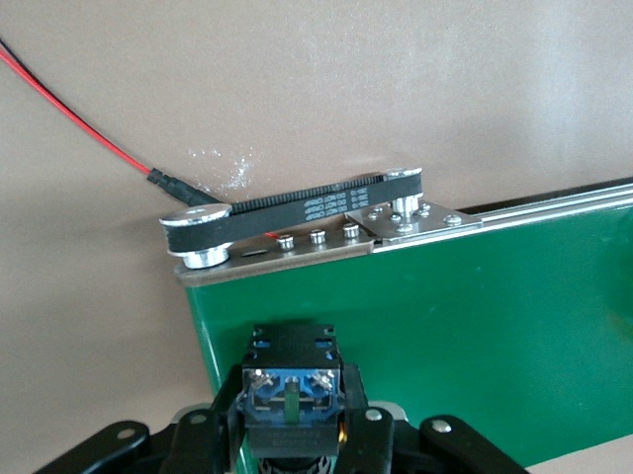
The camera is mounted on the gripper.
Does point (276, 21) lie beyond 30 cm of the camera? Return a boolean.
false

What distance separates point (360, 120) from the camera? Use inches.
About 8.5 in from the camera.

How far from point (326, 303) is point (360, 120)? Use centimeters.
That's roughly 10.9 cm.

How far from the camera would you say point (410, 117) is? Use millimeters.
Close to 221 mm.

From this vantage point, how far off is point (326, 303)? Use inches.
Estimated at 6.5 in.

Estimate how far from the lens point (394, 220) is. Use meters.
Around 0.189 m.

